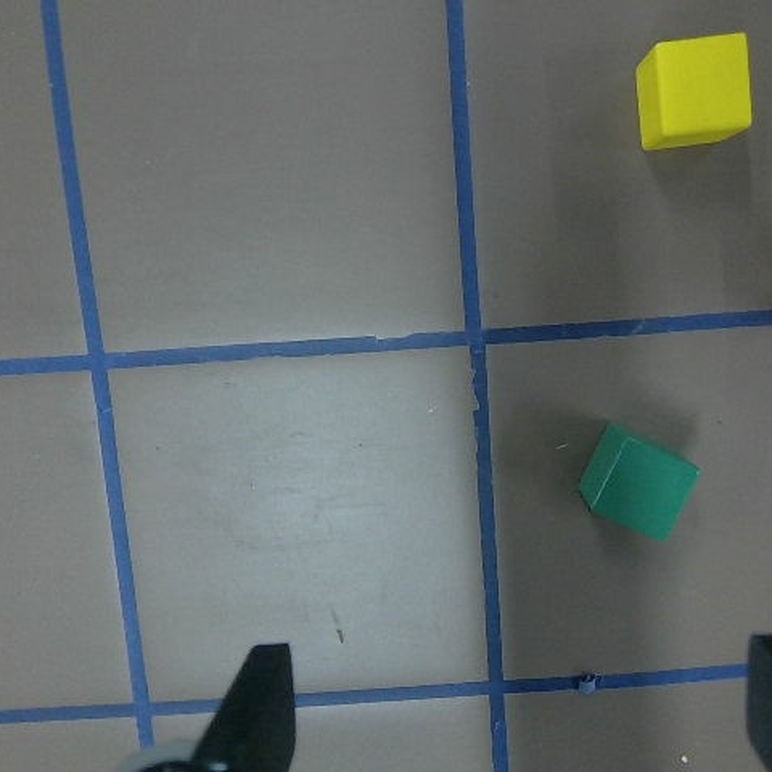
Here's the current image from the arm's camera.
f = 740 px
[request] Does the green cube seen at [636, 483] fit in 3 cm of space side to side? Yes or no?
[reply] No
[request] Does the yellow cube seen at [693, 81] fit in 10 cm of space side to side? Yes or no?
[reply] Yes
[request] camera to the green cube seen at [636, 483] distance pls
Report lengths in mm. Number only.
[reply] 437
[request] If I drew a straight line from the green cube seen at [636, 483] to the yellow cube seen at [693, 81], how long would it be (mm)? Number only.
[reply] 227
